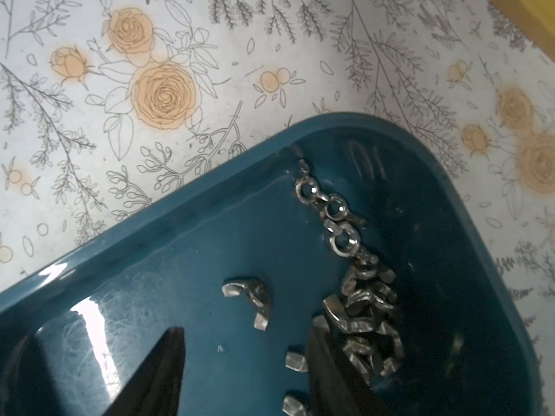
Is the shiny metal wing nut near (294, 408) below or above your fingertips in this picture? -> Below
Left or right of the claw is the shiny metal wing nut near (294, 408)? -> Right
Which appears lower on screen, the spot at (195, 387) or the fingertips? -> The spot at (195, 387)
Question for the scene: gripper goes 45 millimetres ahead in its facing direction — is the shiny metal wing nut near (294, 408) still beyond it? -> Nope
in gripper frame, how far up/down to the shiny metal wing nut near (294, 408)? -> Down by 91 millimetres
